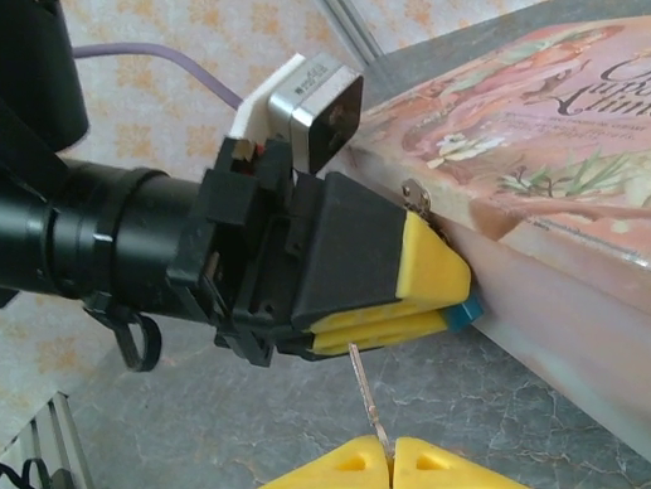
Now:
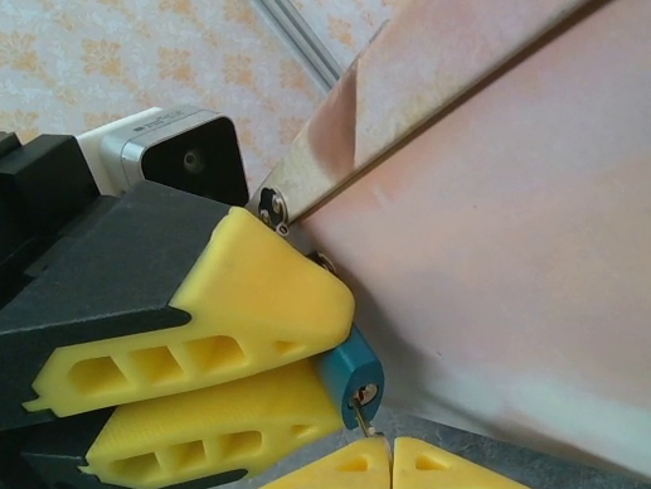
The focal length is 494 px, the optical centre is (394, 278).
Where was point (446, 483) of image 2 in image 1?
on the gripper
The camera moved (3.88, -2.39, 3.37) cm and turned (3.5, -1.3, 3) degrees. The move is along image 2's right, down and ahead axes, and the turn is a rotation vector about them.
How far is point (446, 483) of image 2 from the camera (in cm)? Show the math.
Match in image 1: it moves with the camera, so can't triangulate
Estimated depth ≈ 7.3 cm
